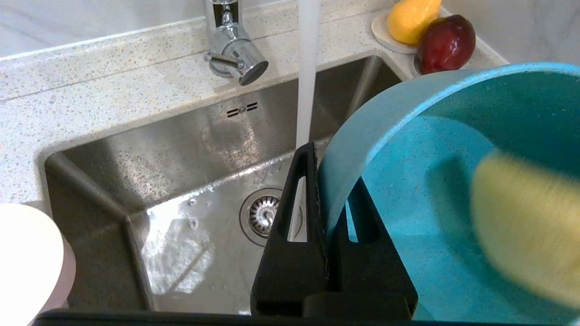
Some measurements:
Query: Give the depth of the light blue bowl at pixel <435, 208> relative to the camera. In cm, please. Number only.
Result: 16
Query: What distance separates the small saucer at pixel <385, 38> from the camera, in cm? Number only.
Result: 51
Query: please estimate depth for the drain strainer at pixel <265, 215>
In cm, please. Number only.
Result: 56
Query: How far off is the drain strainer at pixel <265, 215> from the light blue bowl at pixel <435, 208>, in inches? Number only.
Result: 17
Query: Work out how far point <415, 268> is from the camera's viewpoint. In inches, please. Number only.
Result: 6
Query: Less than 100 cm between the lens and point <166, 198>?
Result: Yes.
